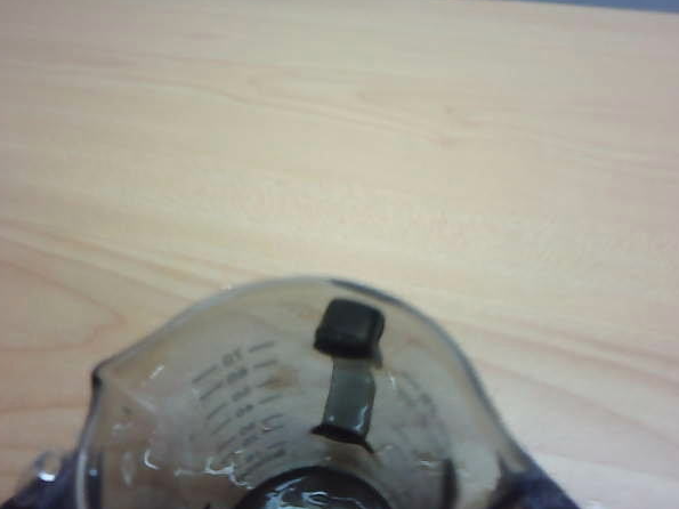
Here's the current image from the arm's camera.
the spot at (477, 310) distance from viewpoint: 172 millimeters
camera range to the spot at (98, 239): 199 millimeters
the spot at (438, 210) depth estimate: 212 millimeters
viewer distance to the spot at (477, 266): 187 millimeters
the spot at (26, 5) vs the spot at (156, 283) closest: the spot at (156, 283)
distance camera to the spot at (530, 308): 172 millimeters
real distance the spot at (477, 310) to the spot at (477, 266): 22 millimeters
